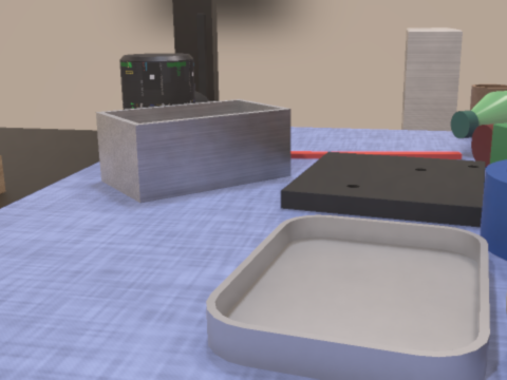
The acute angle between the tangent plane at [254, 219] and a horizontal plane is 0°.
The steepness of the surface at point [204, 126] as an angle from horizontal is 90°.
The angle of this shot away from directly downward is 75°.
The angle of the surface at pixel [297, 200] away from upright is 0°.
